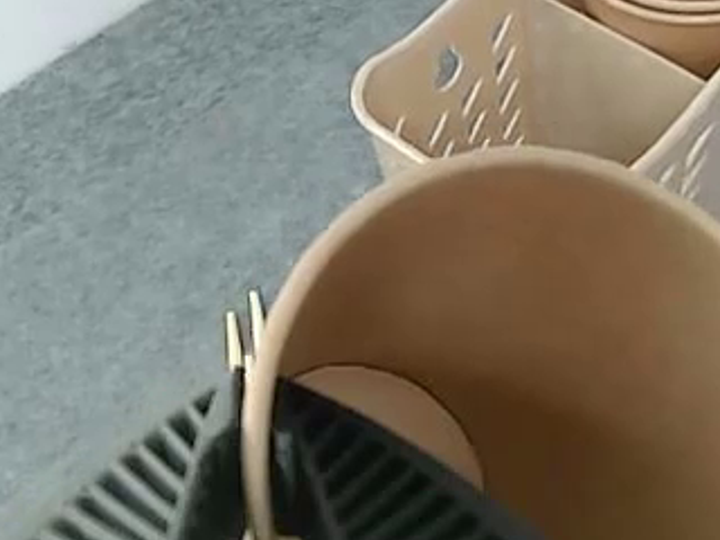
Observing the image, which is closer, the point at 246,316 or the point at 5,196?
the point at 246,316

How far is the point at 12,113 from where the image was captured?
0.512m

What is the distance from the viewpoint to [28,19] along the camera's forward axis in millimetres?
500

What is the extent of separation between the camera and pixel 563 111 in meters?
0.332

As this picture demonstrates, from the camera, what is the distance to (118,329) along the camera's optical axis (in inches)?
17.18

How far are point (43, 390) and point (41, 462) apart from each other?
0.105 ft

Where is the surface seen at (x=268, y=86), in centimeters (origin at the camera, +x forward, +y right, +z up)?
(48.6, -4.4, 8.9)

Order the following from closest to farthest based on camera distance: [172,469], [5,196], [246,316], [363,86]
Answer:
[172,469], [363,86], [246,316], [5,196]

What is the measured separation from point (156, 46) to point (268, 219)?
13.1cm

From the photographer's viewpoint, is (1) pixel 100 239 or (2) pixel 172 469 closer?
(2) pixel 172 469

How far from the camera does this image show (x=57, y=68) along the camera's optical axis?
1.710 ft

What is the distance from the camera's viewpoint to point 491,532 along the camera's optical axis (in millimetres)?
101

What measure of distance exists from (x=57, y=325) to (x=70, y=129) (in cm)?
11.0

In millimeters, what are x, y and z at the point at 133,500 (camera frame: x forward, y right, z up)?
(104, -23, -24)

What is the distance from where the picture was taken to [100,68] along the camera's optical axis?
0.515m

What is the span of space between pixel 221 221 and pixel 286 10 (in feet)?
0.411

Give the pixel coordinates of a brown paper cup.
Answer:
[574, 365]

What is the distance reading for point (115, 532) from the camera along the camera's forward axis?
99 millimetres
